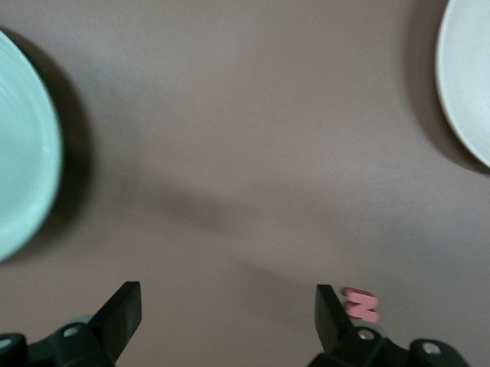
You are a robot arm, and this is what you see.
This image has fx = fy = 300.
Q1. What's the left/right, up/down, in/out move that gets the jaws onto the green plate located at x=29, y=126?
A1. About 15.7 cm left, 10.3 cm up and 7.1 cm forward.

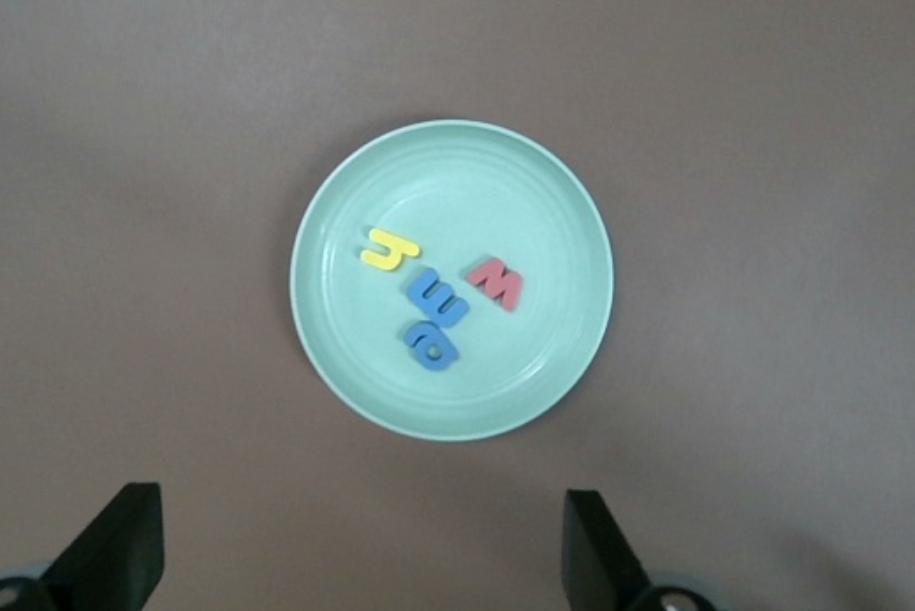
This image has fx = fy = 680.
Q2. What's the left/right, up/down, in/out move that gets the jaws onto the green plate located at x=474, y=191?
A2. About 5.3 cm right, 8.5 cm up and 28.1 cm forward.

